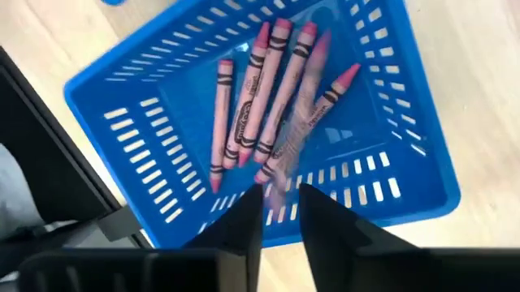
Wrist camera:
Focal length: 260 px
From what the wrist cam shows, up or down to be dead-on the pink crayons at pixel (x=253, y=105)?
Up
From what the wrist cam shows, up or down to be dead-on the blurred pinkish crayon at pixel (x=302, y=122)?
Up
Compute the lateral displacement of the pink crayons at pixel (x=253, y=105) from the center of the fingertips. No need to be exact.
Left by 14 millimetres
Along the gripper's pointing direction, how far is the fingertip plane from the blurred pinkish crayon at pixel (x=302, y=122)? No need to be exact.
49 millimetres
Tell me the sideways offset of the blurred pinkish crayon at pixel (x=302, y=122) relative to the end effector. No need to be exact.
Right by 14 millimetres
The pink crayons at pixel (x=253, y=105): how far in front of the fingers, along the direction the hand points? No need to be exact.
55 millimetres
